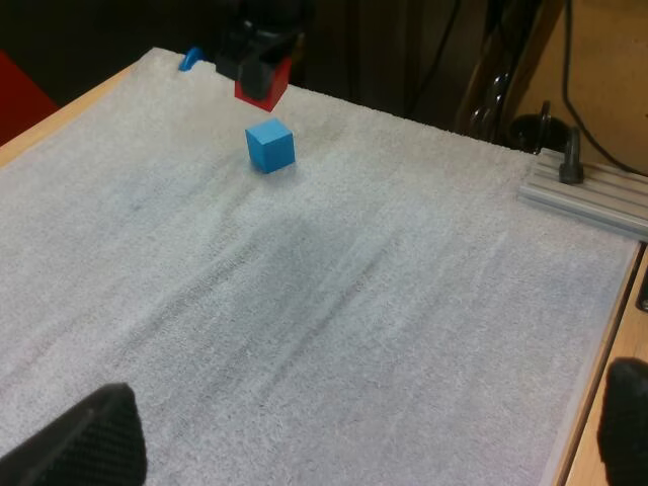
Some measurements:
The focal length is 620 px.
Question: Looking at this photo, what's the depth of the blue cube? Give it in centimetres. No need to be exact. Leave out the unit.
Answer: 56

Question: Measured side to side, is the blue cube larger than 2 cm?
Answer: Yes

